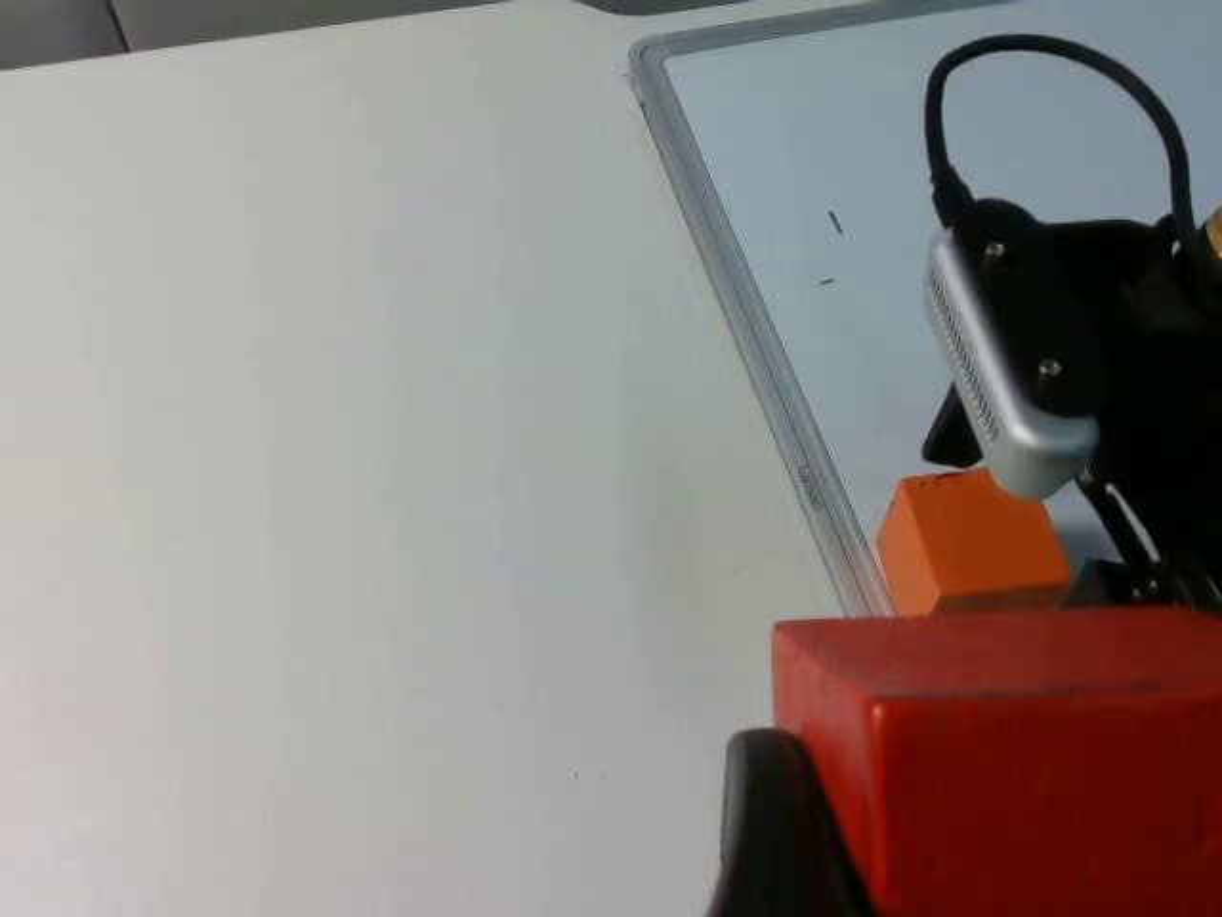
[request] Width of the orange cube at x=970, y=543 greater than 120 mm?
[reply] Nope
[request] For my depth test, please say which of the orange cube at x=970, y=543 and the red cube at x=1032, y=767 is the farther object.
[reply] The orange cube
